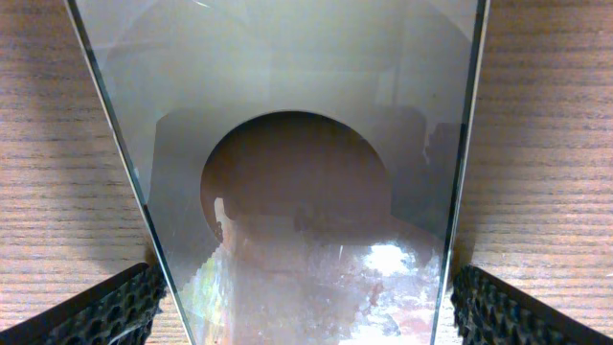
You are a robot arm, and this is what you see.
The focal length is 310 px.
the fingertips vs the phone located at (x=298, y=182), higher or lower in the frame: lower
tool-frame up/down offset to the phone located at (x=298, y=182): up by 39 mm
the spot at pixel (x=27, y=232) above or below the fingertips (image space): above
